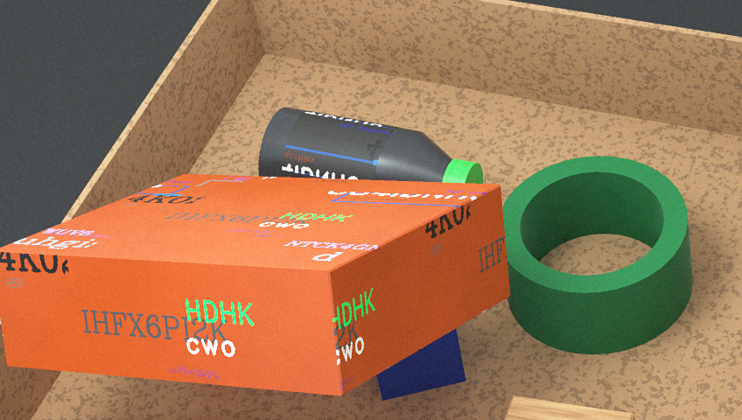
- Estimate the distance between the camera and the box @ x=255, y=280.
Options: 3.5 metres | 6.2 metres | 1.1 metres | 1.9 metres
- 1.1 metres
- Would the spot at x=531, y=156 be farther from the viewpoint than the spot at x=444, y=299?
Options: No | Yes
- Yes
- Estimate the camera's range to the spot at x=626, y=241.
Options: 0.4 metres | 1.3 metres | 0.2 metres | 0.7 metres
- 1.3 metres
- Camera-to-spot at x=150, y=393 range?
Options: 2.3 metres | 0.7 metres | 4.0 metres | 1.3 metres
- 1.3 metres
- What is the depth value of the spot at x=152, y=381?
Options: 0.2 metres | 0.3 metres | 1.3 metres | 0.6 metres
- 1.3 metres
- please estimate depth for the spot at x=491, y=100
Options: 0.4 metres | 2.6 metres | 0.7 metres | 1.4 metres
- 1.4 metres
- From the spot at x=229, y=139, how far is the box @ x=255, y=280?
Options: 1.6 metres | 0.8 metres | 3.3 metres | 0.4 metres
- 0.4 metres
